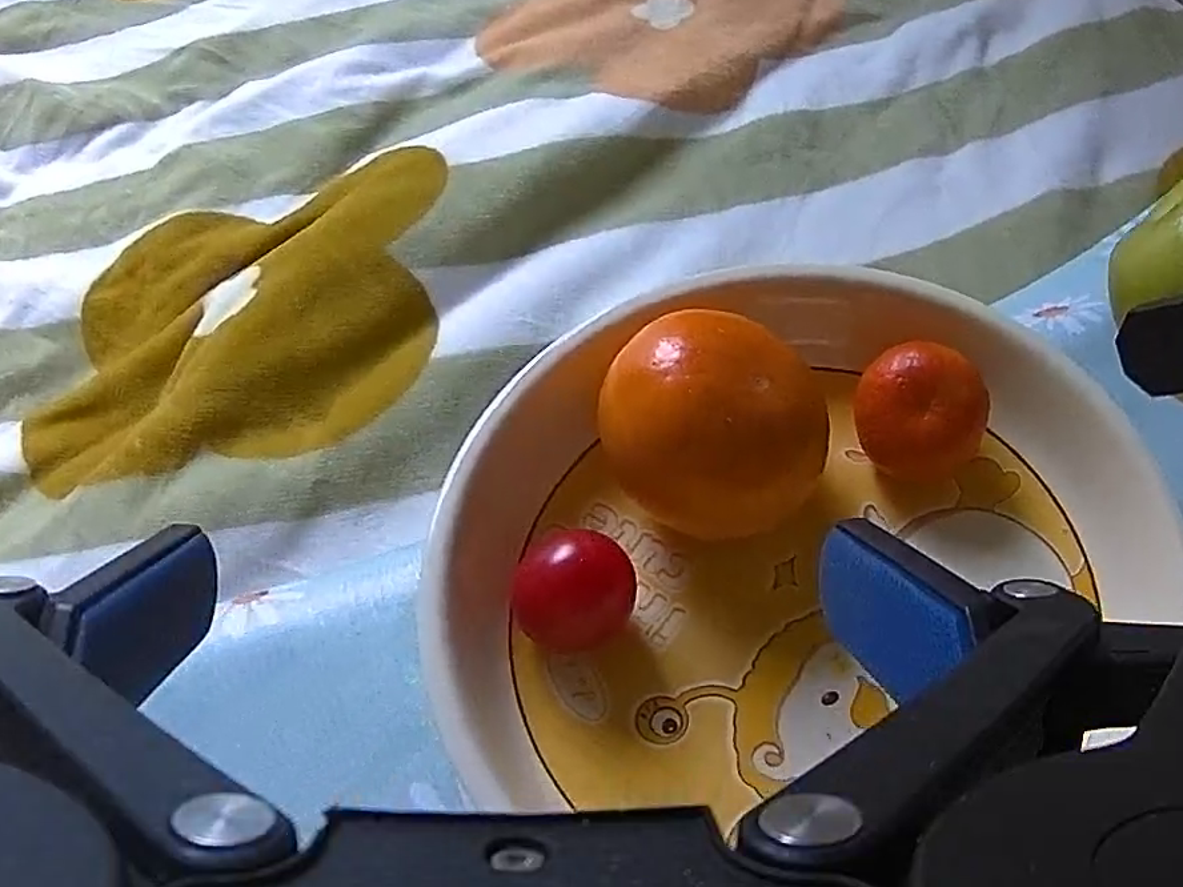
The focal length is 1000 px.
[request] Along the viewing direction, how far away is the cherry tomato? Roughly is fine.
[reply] About 9 in.
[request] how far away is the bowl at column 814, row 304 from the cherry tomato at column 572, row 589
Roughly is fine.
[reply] About 4 in.
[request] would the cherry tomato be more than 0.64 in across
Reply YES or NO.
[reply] YES.
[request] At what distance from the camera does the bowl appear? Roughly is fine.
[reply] About 11 in.
